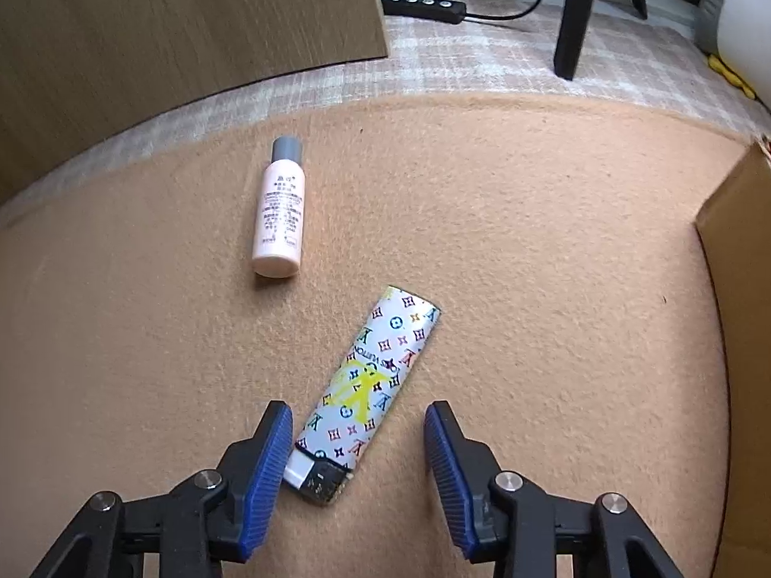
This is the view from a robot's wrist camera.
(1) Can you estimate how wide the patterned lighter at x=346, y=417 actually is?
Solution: 0.022 metres
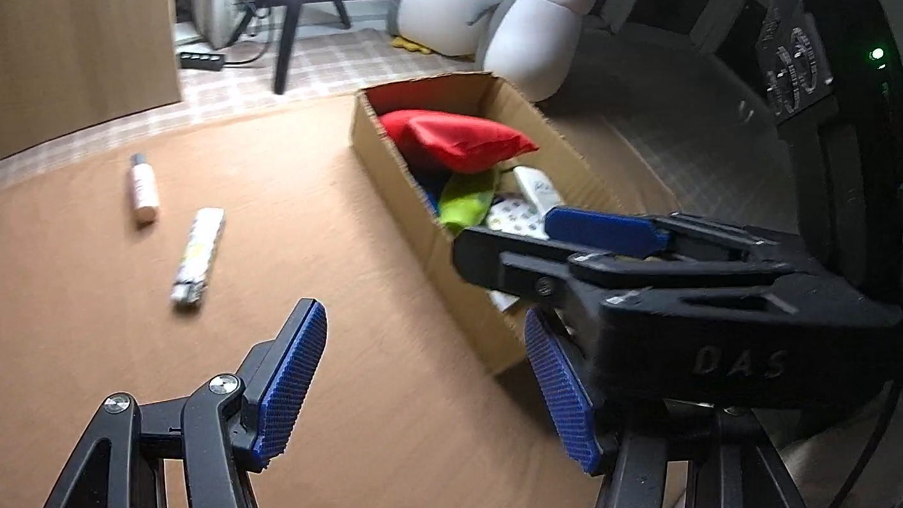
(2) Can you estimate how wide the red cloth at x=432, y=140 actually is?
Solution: 0.045 metres
